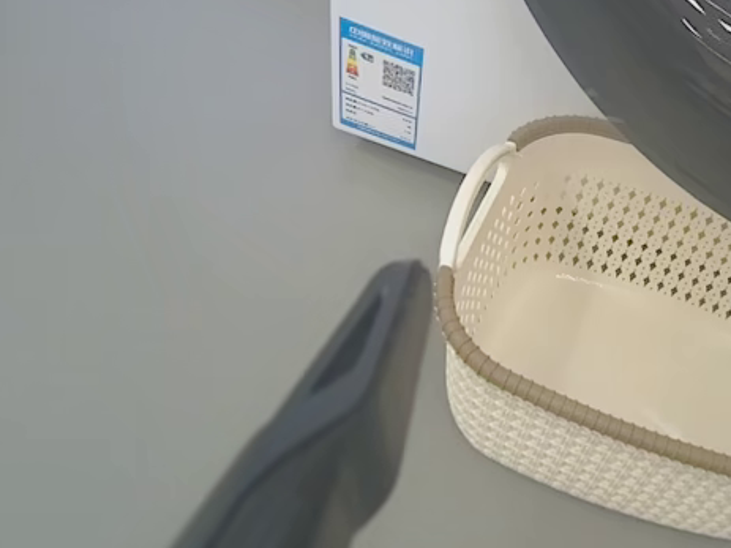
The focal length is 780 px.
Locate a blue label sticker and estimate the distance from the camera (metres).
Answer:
(381, 79), 0.586 metres

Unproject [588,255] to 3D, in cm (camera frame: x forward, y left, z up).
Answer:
(58.1, -16.6, 1.0)

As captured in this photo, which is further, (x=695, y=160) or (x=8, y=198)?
(x=8, y=198)

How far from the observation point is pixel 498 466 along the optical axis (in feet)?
1.691

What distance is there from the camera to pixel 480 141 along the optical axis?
58.6cm

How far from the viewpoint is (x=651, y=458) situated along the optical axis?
1.277 ft

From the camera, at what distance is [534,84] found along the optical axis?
1.709 feet

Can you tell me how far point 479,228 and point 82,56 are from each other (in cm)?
41.3

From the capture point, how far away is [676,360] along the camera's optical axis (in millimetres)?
556

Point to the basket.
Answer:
[573,405]

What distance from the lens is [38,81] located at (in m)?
0.695

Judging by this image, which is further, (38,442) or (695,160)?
(38,442)

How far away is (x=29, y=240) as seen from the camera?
1.990 feet

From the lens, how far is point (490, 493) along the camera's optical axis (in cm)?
50.5

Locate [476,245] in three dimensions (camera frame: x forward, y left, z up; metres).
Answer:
(0.476, -0.065, 0.015)

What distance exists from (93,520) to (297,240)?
0.212 metres

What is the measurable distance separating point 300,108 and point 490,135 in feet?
0.613

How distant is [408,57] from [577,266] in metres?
0.203
